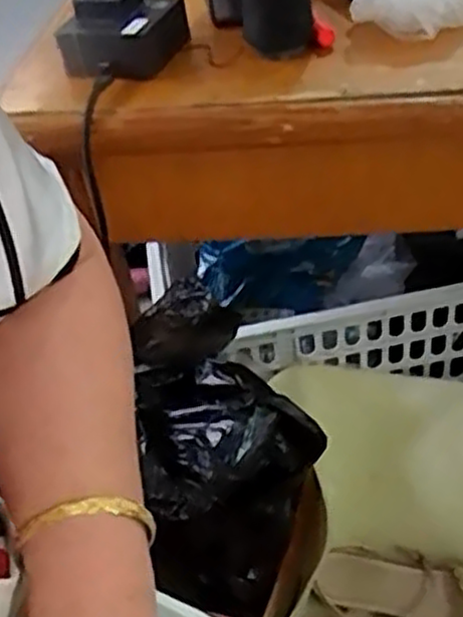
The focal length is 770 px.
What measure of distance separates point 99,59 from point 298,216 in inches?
7.13

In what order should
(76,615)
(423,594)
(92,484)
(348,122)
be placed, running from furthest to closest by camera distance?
(423,594) > (348,122) > (92,484) > (76,615)

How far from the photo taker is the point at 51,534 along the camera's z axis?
0.321 meters

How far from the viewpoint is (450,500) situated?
2.664 ft

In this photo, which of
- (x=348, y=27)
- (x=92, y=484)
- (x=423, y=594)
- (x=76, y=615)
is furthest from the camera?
(x=423, y=594)

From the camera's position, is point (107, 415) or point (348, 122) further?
point (348, 122)

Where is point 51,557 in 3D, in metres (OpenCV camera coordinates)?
(-0.073, 0.101, 0.315)

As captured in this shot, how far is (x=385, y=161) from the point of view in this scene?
538 mm

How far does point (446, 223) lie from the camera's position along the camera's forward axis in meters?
0.561

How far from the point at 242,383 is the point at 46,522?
0.301 meters

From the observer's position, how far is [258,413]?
23.30 inches

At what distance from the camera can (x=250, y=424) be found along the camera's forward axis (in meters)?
0.590

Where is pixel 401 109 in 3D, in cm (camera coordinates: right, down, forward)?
(11.2, -13.1, 50.4)

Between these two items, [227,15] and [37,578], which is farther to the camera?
[227,15]

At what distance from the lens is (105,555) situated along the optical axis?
0.317 metres

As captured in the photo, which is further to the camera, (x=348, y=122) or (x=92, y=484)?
(x=348, y=122)

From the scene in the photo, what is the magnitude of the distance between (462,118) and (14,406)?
0.334 m

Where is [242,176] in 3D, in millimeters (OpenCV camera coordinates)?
(9, -100, 589)

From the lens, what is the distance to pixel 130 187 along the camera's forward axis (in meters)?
0.631

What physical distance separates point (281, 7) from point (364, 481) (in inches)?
20.15

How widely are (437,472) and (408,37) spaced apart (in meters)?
0.469

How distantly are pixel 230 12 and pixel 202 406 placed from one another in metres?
0.307

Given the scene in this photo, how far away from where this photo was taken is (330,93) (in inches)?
20.09
